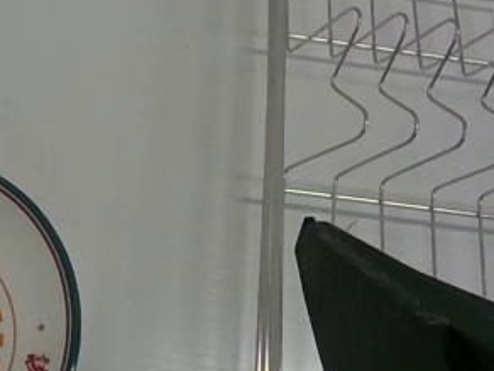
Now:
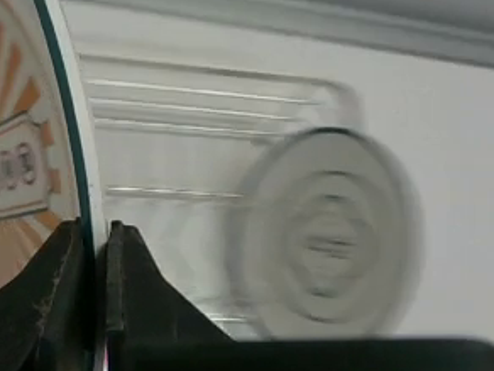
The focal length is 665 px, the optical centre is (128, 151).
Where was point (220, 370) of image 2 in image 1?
on the gripper
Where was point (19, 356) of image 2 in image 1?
on the gripper
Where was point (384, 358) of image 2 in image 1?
on the gripper
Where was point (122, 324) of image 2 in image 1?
on the gripper
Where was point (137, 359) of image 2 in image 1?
on the gripper
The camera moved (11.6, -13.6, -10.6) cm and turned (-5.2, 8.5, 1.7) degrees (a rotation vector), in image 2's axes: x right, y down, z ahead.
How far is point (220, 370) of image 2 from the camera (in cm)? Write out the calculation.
In image 1: it moves with the camera, so can't triangulate
Depth by eye: about 3.3 cm
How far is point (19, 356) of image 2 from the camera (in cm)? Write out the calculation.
In image 1: it moves with the camera, so can't triangulate
Depth by eye: about 7.3 cm
